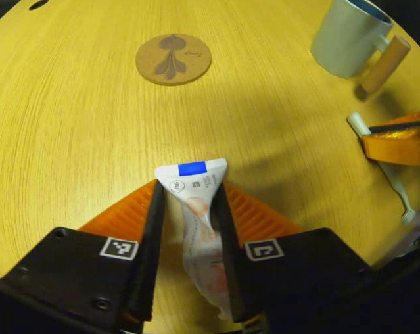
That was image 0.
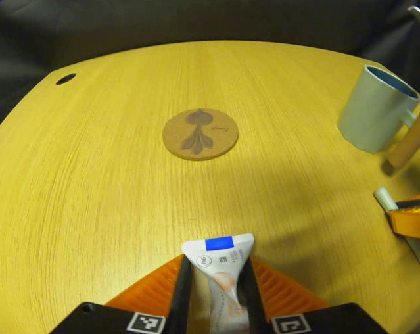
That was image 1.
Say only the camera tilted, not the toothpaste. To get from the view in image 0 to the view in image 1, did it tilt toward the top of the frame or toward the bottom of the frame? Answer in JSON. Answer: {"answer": "toward the top of the frame"}
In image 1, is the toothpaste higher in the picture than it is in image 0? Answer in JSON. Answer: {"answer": "no"}
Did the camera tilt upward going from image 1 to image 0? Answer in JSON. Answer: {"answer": "no"}
